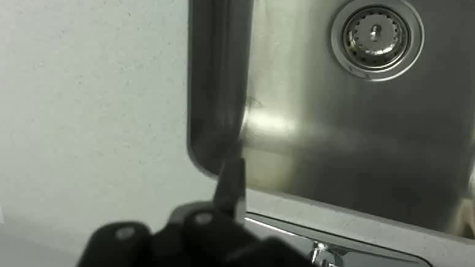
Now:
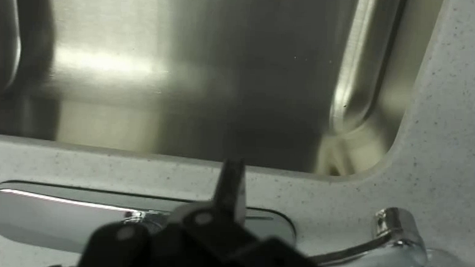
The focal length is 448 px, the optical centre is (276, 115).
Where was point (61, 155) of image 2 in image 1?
[280, 200]
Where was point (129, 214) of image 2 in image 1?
[316, 245]
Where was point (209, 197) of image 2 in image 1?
[375, 241]
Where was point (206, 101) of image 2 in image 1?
[369, 159]
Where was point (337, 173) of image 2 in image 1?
[472, 235]
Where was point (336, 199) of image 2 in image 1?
[470, 256]
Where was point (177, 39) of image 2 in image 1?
[352, 113]
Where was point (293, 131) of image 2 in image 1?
[437, 189]
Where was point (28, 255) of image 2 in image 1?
hidden
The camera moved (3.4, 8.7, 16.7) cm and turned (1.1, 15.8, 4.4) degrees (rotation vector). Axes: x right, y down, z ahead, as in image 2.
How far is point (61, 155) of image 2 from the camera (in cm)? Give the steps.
In image 1: (280, 200)
Lens distortion: small
Corrected for the turn = (280, 200) rotated by (-1.1, -15.8, -4.4) degrees = (161, 216)
Disparity in x = 161 − 61 = 100 px
Pixels from centre = 161 − 276 = -115 px
Depth = (focal length × move right − pixels from centre × move ahead) / disparity = (448 × 3.4 − (-115) × 16.7) / 100 = (1523.2 − (-1920.5)) / 100 = 3443.7 / 100 = 34.4 cm
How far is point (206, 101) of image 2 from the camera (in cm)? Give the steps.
In image 1: (369, 159)
Lens distortion: small
Corrected for the turn = (369, 159) rotated by (-1.1, -15.8, -4.4) degrees = (248, 164)
Disparity in y = 164 − 101 = 63 px
Pixels from centre = 164 − 115 = 49 px
Depth = (focal length × move down − pixels from centre × move ahead) / disparity = (448 × 8.7 − 49 × 16.7) / 63 = (3897.6 − 818.3) / 63 = 3079.3 / 63 = 48.9 cm
